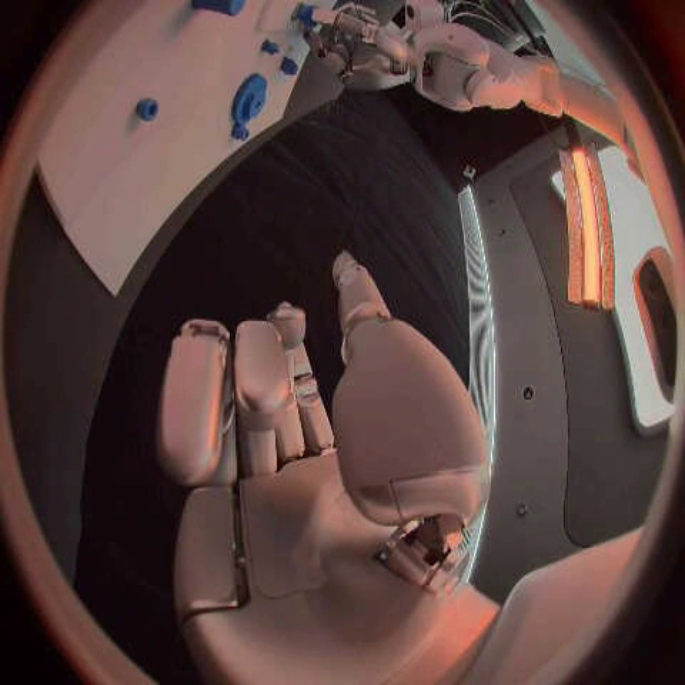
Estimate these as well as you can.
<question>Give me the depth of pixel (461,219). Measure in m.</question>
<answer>1.94</answer>
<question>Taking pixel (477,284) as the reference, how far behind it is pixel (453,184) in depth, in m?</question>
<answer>0.63</answer>
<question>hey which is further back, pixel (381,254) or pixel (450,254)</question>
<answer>pixel (450,254)</answer>
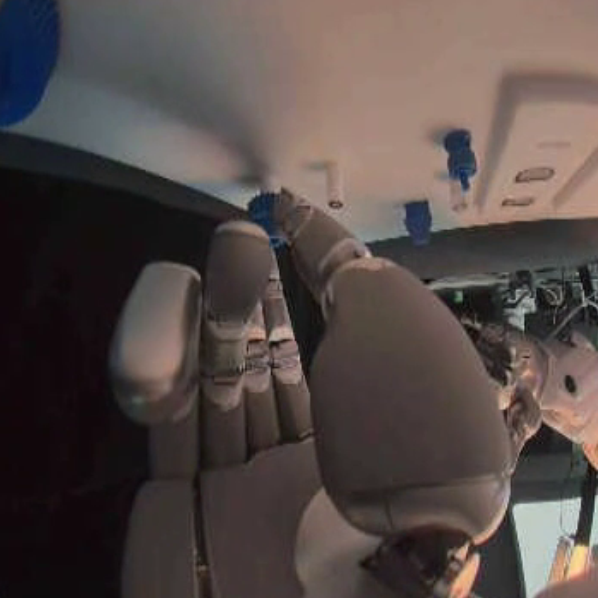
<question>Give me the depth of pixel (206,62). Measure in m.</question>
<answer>0.06</answer>
